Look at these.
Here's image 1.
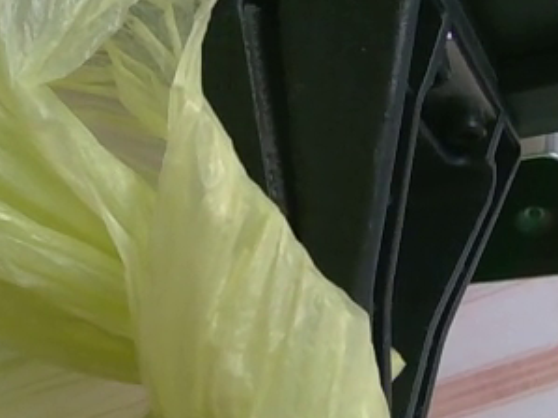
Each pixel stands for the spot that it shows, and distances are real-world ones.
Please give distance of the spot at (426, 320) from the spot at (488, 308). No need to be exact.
57 centimetres
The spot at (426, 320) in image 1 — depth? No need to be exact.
12 centimetres
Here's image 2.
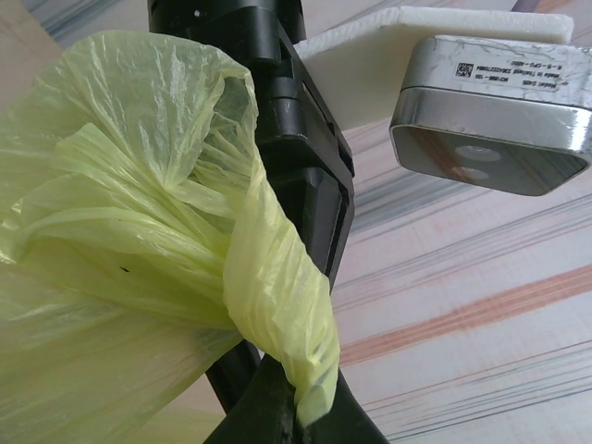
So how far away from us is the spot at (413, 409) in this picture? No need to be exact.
54 centimetres
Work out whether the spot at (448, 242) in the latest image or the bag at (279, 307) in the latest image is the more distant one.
The spot at (448, 242) in the latest image
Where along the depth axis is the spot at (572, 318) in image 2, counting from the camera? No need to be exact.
53 centimetres
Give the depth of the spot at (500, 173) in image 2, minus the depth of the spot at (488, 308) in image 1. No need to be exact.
-57 centimetres
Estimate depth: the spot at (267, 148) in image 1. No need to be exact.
10 centimetres
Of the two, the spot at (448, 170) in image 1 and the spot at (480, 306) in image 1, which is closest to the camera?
The spot at (448, 170) in image 1
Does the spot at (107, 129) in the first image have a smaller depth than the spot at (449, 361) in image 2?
Yes
